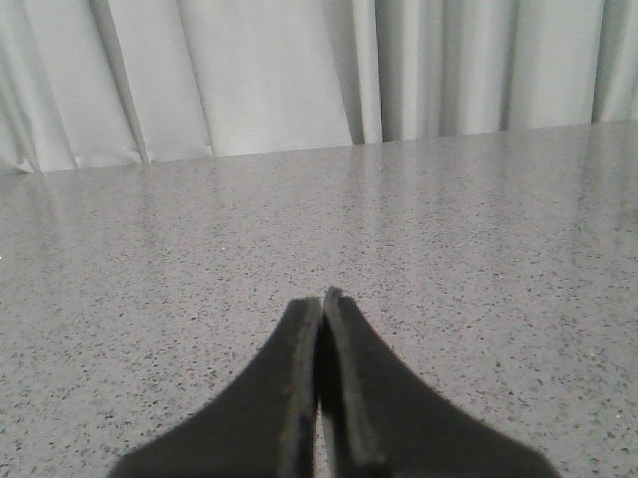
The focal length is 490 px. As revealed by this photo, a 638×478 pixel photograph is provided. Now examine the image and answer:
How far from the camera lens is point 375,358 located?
0.087 m

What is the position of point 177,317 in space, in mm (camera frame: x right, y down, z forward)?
(-87, 62, 301)

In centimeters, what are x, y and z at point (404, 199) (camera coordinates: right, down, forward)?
(8.2, -1.7, 47.2)

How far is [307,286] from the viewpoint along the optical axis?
1.069 ft

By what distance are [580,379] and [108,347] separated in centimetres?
24.4

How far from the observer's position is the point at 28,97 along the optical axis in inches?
24.98

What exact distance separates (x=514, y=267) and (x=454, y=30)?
45.9 centimetres

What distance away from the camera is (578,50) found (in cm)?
68.0

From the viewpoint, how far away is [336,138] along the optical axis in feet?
2.259

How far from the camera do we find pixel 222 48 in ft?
2.091

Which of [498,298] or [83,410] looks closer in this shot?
[83,410]

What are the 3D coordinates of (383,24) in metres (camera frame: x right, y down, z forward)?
(0.086, -0.260, 0.663)

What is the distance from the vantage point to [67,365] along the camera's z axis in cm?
26.4

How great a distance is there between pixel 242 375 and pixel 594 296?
0.275m

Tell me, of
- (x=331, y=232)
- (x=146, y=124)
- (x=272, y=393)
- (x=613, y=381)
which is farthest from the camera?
(x=146, y=124)

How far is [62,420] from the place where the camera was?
226mm

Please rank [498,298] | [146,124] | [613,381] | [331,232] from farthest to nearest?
[146,124], [331,232], [498,298], [613,381]

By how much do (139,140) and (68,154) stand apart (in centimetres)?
9.5

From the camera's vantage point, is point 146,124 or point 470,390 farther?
point 146,124

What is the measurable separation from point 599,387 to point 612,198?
0.879ft

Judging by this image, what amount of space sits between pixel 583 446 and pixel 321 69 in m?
0.548

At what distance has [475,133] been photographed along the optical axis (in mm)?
710

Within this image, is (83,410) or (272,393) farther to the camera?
(83,410)
